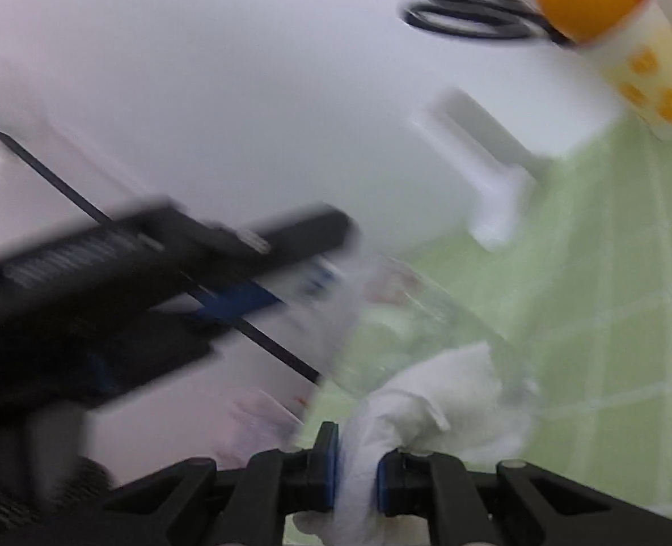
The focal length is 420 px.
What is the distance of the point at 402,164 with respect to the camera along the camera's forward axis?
417 mm

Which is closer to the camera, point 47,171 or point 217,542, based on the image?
point 217,542

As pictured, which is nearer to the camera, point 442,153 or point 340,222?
point 340,222

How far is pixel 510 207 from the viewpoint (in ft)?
1.004

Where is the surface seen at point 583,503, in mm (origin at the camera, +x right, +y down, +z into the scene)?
(47, 42, 60)

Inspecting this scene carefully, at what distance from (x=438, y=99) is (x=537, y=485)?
0.341 meters

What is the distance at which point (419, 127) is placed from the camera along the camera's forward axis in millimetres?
325

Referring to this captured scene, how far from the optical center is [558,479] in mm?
71

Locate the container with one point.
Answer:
[423,331]

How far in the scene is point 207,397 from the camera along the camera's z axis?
0.718 meters

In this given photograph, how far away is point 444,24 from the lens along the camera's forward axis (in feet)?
0.694

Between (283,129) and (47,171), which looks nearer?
(283,129)

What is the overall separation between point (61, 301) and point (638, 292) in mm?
216

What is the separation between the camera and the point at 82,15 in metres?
0.429

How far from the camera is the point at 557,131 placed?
308mm

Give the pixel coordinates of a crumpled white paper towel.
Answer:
(435, 401)

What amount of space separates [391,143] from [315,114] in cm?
8.5

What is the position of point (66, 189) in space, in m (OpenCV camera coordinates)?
(-0.477, -0.164, 0.631)

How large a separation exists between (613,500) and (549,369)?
135mm
